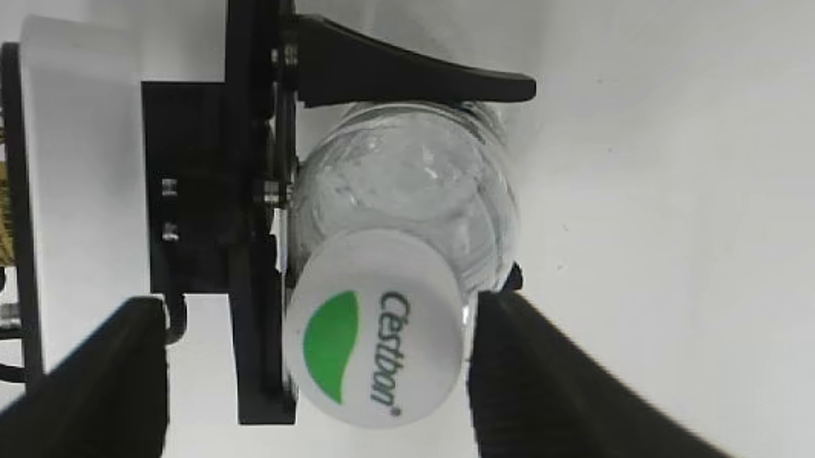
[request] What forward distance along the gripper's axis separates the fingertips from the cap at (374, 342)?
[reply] 7 mm more.
